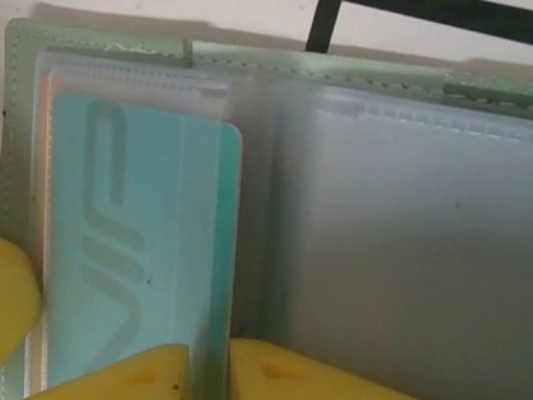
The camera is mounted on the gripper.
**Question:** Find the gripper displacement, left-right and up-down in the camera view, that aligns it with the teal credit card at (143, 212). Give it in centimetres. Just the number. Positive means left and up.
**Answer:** (1.2, 1.7)

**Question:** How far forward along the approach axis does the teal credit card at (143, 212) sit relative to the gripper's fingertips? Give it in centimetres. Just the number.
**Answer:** 2.0

